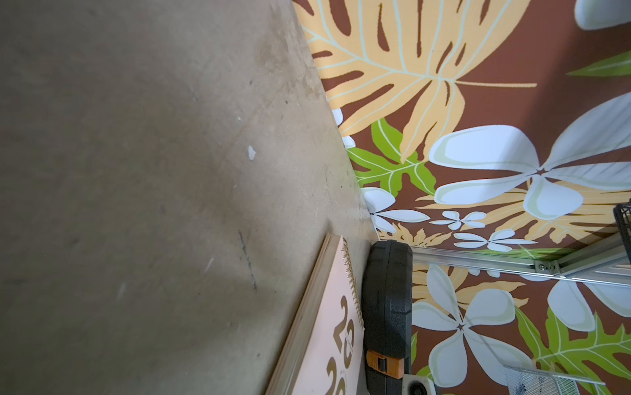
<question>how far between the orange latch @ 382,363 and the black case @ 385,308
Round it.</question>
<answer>about 9 cm</answer>
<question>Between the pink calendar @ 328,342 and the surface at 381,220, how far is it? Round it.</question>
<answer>about 39 cm</answer>
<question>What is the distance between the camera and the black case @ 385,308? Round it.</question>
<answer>about 31 cm</answer>
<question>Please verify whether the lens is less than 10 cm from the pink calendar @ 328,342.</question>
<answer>no</answer>
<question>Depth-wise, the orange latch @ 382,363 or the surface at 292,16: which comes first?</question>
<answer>the surface at 292,16</answer>
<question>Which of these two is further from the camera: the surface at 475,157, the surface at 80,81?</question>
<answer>the surface at 475,157</answer>
